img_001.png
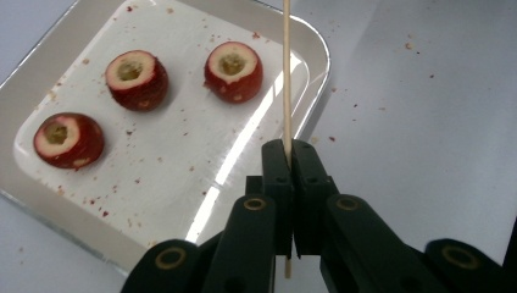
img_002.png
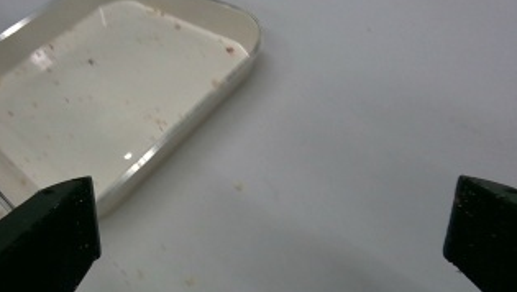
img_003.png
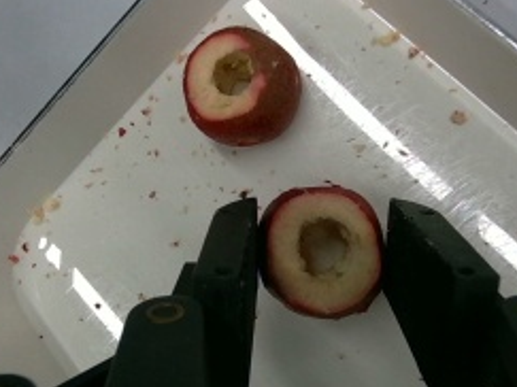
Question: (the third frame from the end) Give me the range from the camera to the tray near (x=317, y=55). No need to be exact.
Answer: 145 millimeters.

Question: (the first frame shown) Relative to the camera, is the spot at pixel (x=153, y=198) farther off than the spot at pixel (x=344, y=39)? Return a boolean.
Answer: False

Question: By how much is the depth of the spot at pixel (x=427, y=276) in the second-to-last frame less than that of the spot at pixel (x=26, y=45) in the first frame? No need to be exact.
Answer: 41 millimeters.

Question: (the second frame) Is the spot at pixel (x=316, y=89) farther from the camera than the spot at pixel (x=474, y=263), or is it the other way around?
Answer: The spot at pixel (x=316, y=89).

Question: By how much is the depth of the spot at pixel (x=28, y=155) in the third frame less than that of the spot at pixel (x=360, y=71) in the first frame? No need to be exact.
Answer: 21 millimeters.

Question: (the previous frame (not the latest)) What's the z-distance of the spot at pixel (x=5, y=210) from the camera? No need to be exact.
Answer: 160 millimeters.

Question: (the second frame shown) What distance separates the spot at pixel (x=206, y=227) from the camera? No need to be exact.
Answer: 146 millimeters.

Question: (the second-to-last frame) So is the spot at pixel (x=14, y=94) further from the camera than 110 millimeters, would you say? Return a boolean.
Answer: True

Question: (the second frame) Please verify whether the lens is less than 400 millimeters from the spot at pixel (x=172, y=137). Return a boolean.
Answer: True

